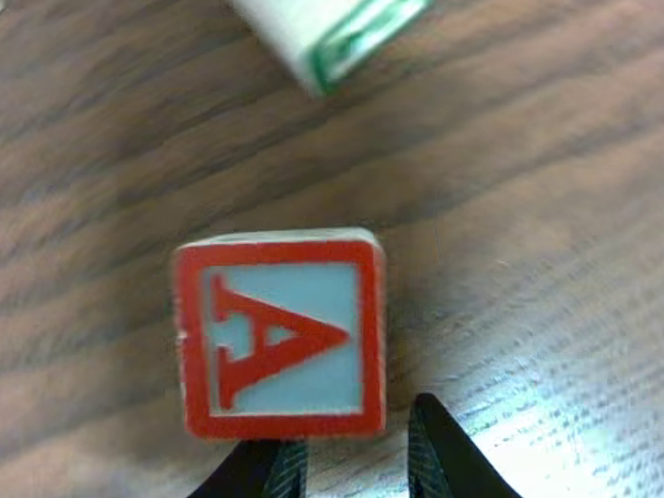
> Find the green-framed cube and give the pixel.
(343,27)
> Can you tell how far the spot at pixel (488,320) is from the camera?
98 mm.
> Has the spot at pixel (444,89) got more than 60 mm of space between it and the camera? Yes or no?
Yes.
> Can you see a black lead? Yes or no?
No.
